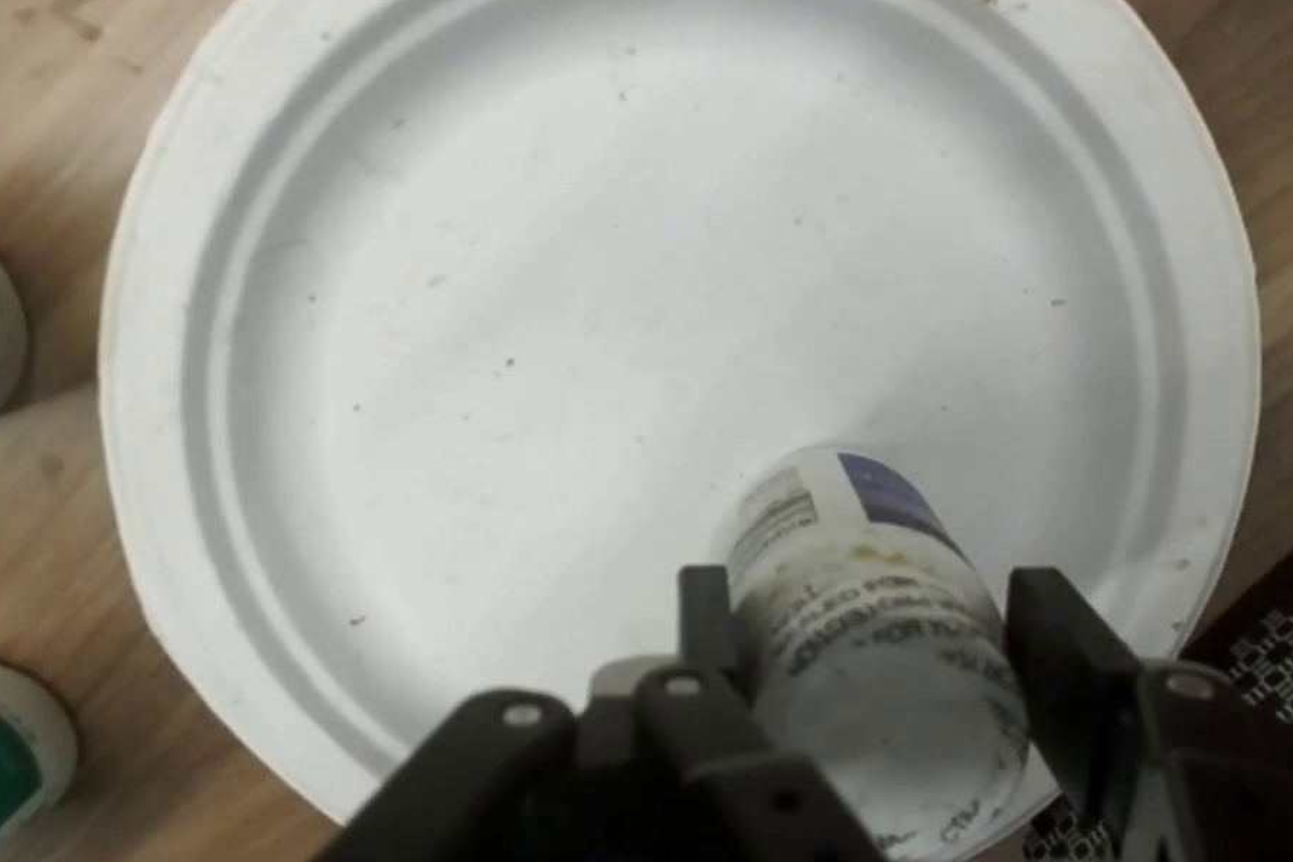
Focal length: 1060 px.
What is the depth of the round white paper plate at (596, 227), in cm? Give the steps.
True span ≈ 20.9 cm
Edge pixels: (105, 432), (1235, 208)
Apparent span = √((1235 − 105)² + (432 − 208)²) = 1152 px
Distance = focal length × true span / apparent span = 1060 × 20.9 / 1152 = 19.2 cm
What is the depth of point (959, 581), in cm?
15.5
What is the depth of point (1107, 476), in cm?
21.3
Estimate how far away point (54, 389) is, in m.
0.217
